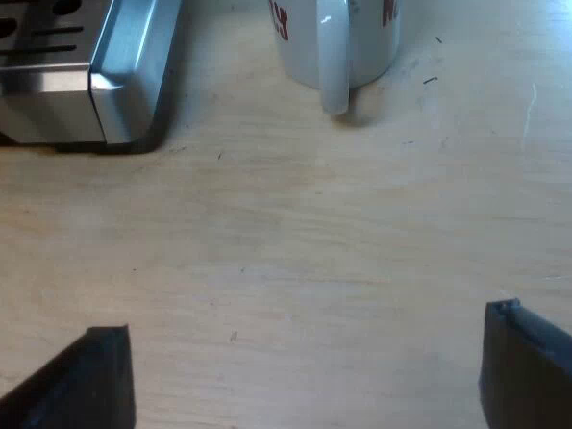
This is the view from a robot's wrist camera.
The extra depth of the spot at [149, 229] over the spot at [400, 378] is 2.5 inches.
The distance from the white mug at [361, 40] to the spot at [400, 378] is 7.5 inches.
Looking at the spot at [211, 403] and the spot at [80, 136], the one further back is the spot at [80, 136].
